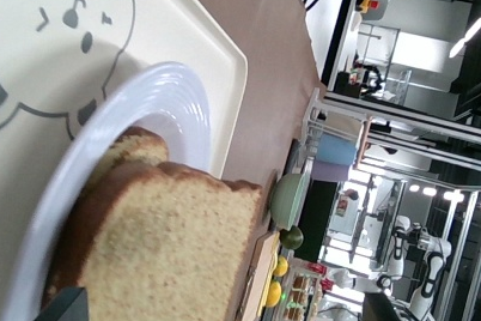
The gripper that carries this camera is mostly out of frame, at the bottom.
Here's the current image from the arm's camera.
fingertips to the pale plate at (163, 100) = 13.9 cm
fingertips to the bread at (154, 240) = 7.5 cm
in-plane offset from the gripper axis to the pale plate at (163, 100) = left: 4.3 cm; up: 7.6 cm
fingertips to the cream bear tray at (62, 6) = 15.2 cm
